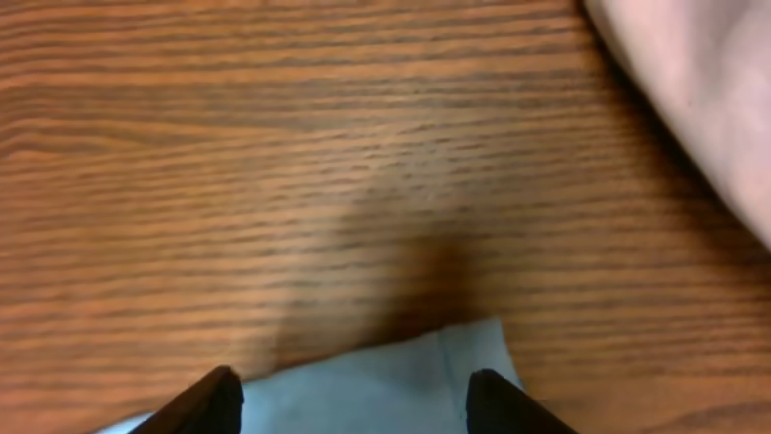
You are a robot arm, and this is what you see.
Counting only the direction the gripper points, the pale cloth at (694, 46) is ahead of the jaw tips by 2.7 centimeters.
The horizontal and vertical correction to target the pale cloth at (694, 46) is 7.3 centimeters right and 7.0 centimeters up.
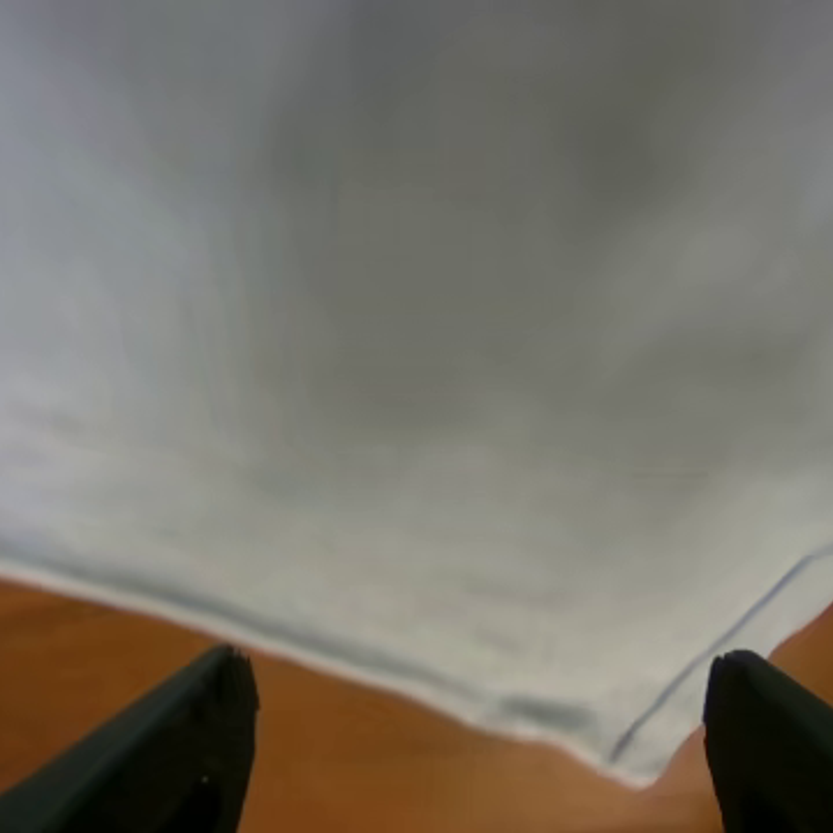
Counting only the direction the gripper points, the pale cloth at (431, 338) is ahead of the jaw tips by 6.6 centimeters.
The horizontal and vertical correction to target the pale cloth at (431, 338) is 0.9 centimeters left and 2.4 centimeters up.
